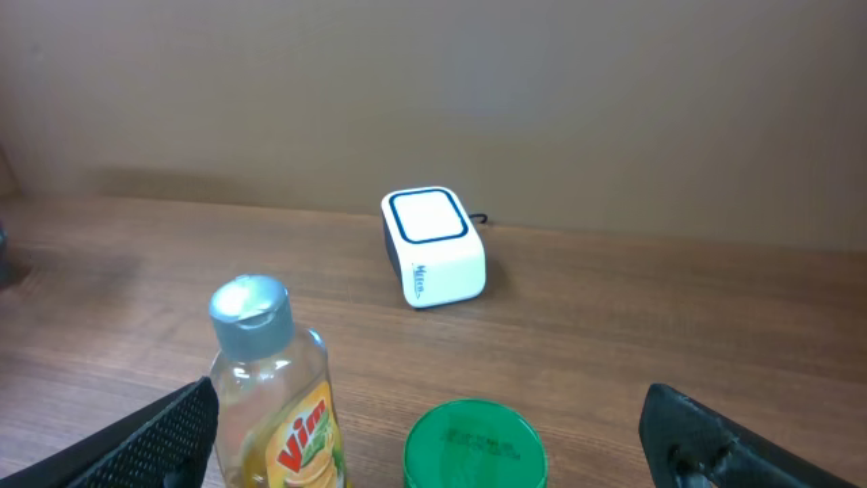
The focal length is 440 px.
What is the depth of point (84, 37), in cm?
68.3
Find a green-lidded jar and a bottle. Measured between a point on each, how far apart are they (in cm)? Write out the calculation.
Green-lidded jar: pixel (474, 448), depth ≈ 20.4 cm
Bottle: pixel (278, 445), depth ≈ 19.2 cm
Offset across the image ≈ 8.8 cm
Depth offset = 20.4 − 19.2 = 1.2 cm
Distance = √(offset across the image² + depth offset²) = √(8.8² + 1.2²) = 8.9 cm
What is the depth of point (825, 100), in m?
0.476
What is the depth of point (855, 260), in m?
0.514
